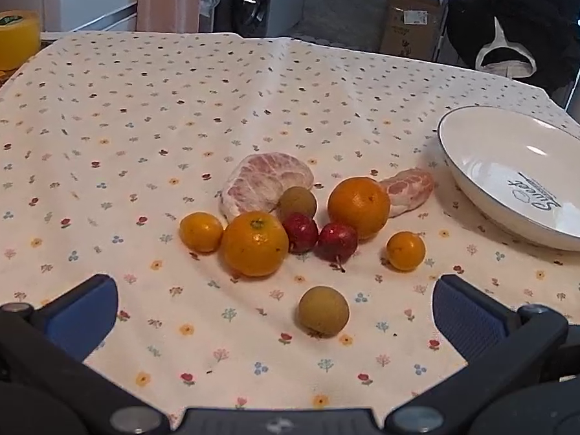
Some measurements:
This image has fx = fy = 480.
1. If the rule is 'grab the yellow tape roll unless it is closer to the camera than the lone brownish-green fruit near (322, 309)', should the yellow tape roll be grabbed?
yes
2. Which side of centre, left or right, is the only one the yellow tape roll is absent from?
right
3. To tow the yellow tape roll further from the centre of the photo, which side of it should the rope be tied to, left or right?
left
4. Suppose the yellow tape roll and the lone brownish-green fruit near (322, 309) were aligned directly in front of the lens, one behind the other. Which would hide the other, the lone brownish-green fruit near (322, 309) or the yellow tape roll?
the lone brownish-green fruit
